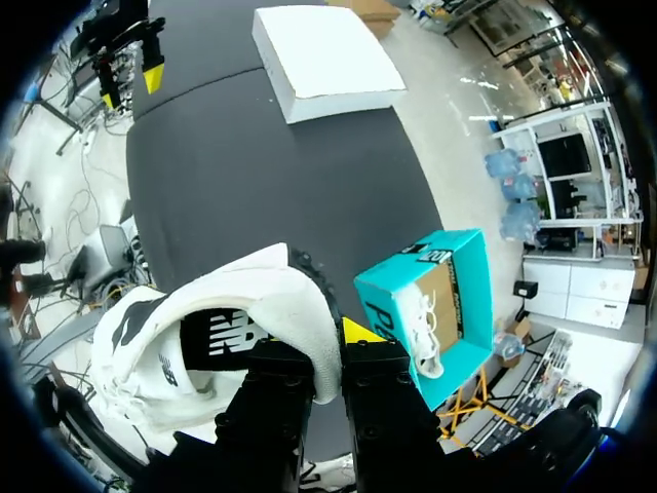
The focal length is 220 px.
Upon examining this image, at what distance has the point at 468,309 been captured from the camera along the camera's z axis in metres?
0.525

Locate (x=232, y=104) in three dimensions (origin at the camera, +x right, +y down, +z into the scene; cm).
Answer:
(-22.4, -31.6, 38.8)

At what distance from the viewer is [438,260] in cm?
36.3

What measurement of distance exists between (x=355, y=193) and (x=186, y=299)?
43.6cm

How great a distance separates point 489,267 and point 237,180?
60.3 cm

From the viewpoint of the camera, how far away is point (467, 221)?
5.441ft

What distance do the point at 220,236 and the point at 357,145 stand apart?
0.369m

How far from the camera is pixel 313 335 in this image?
0.081m

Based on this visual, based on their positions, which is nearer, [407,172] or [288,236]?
[288,236]

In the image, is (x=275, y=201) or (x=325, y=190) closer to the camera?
(x=275, y=201)

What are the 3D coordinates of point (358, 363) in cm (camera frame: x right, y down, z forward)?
(1.1, 4.7, 7.4)

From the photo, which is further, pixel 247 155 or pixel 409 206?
pixel 409 206

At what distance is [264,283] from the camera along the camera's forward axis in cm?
8.9

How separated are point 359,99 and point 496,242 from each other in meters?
2.233

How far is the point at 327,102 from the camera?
387 mm

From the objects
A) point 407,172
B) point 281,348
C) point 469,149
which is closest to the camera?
point 281,348

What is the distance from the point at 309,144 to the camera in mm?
446

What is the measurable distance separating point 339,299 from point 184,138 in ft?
1.661

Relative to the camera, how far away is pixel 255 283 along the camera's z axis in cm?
8.9

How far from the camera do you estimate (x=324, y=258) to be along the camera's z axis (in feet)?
1.513

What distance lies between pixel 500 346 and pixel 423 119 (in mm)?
2501

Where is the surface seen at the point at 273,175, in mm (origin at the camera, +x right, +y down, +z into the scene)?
(-117, -138, 425)

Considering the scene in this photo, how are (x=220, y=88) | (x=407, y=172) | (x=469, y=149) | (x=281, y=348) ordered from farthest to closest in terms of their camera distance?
(x=469, y=149), (x=407, y=172), (x=220, y=88), (x=281, y=348)
